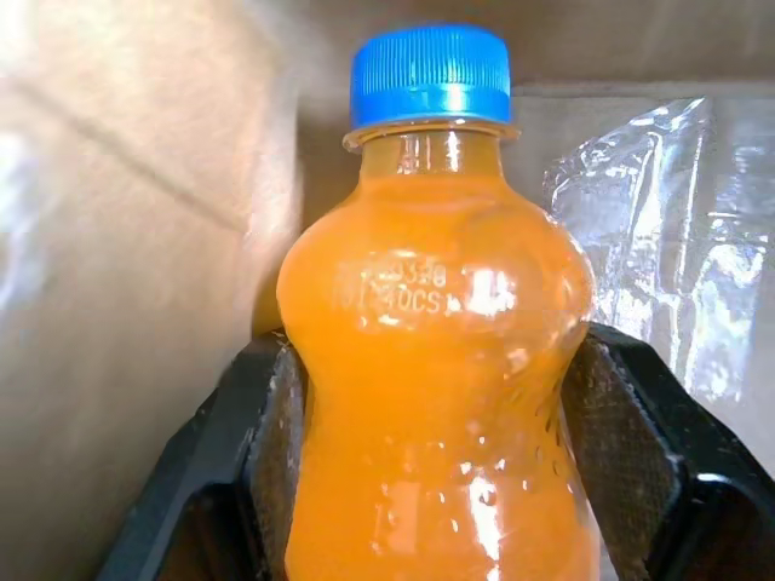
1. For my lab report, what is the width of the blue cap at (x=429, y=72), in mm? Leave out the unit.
15
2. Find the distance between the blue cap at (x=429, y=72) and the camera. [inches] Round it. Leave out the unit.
3
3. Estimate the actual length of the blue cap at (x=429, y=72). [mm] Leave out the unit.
28
